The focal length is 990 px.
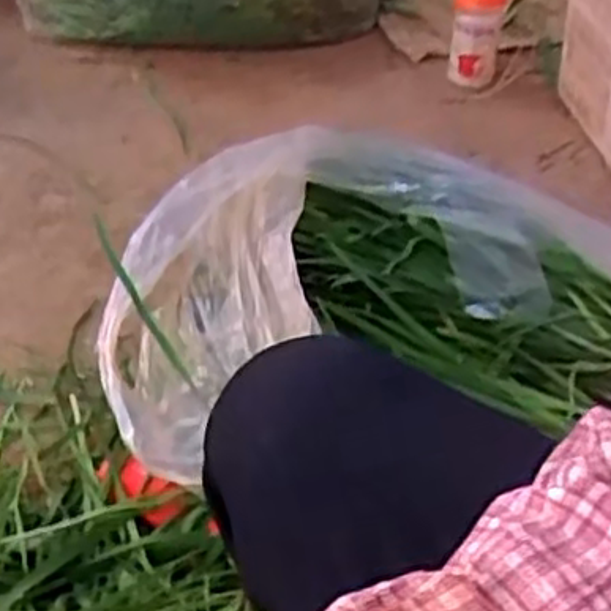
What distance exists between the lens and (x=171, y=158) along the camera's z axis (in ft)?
4.024

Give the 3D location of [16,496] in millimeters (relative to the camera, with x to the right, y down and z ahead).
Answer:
(-260, 171, 886)

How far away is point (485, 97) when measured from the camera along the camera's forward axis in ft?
4.432

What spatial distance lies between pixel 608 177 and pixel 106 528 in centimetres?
75.0

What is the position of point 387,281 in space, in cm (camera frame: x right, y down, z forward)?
(7.3, -2.2, 90.6)

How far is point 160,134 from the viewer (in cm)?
125.6

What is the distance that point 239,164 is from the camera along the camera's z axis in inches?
34.56

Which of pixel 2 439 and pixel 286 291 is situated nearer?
pixel 286 291

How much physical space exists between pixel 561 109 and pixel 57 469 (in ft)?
2.762

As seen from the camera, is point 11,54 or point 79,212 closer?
point 79,212

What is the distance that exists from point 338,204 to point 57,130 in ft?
1.709

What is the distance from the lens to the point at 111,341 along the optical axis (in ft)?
2.613

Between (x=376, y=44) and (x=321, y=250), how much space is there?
0.642m

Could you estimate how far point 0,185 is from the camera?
48.36 inches

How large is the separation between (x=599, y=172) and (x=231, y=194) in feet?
1.926

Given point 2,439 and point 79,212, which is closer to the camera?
point 2,439

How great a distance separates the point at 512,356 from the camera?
2.971ft

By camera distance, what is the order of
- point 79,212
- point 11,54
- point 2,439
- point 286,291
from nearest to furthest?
point 286,291, point 2,439, point 79,212, point 11,54

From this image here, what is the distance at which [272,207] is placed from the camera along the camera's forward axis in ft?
2.839

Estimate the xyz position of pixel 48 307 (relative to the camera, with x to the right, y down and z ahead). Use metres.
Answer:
(-0.284, 0.002, 1.078)

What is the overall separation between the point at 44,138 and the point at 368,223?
555mm

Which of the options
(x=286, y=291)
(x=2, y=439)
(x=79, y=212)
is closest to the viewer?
(x=286, y=291)

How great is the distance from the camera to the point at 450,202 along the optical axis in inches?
35.70
